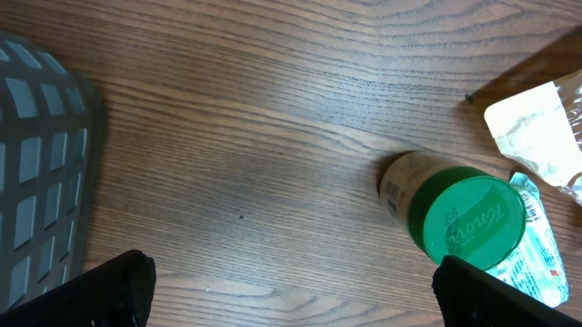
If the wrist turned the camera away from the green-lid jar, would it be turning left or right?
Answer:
left
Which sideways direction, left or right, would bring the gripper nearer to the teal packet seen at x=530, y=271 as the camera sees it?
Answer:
right
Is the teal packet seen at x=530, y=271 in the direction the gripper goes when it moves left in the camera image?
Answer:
no
